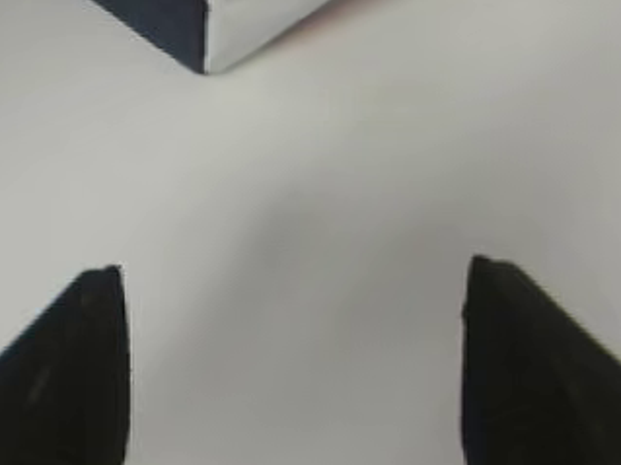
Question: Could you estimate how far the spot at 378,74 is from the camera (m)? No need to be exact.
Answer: 0.24m

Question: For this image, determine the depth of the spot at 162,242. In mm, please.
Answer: 226mm

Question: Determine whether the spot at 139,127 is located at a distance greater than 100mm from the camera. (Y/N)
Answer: Y

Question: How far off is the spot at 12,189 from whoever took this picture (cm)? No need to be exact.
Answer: 22cm

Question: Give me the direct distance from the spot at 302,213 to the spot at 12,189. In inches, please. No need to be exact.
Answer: 3in

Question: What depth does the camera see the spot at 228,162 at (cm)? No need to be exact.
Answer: 23cm

